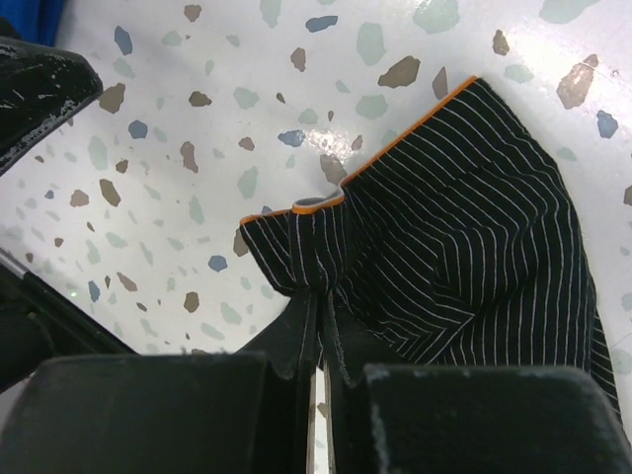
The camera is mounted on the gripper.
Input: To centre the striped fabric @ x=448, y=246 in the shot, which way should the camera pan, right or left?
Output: Right
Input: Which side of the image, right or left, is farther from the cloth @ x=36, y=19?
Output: Right
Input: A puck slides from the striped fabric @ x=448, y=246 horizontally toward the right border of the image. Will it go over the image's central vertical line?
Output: No
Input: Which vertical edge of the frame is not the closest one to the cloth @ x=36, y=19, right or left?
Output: Right
